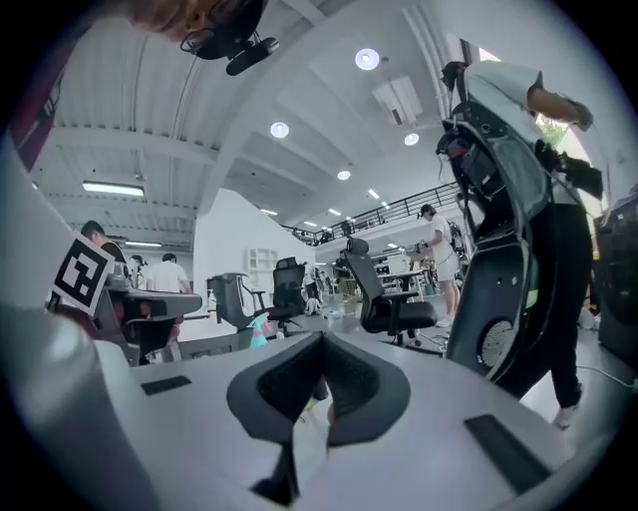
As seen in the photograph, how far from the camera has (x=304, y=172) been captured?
6.620m

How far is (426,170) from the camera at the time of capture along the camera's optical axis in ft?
15.389

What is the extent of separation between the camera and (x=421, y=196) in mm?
5058

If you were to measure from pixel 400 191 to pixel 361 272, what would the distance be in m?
5.970

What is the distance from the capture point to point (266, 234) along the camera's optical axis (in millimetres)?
4672

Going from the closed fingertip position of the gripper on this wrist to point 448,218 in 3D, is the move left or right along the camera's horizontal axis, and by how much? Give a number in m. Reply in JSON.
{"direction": "right", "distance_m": 4.431}

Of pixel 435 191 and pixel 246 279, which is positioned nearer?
pixel 246 279

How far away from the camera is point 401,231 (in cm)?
544.8

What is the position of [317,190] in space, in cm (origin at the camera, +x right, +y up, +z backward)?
(-27.3, 376.2, -792.9)

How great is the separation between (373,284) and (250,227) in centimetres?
414.0

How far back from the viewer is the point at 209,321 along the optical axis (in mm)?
1204

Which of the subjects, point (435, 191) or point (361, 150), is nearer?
point (435, 191)

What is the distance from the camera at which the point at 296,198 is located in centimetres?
836.4

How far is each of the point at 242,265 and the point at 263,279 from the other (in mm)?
731

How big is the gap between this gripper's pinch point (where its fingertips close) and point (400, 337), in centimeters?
136.8

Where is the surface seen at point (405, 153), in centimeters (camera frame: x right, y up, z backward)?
(332.3, 422.7, -492.3)

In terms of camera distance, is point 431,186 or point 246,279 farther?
point 431,186

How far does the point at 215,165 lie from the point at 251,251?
2782 millimetres

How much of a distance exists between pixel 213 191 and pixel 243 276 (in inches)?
65.64

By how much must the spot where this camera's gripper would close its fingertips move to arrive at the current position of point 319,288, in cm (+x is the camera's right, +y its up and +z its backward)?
(-9.1, -96.0, -484.1)

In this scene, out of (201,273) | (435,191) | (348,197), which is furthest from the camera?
(348,197)

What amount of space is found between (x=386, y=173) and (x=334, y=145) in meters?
2.438

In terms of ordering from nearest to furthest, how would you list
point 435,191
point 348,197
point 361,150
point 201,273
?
point 201,273, point 435,191, point 361,150, point 348,197

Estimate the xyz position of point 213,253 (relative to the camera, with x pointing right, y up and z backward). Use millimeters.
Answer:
(-2516, 124, -3072)

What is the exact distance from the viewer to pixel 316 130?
14.868ft

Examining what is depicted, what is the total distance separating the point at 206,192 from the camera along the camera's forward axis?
81.23 inches

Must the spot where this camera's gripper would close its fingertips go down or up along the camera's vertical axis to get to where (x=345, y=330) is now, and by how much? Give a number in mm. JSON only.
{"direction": "down", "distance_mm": 1095}
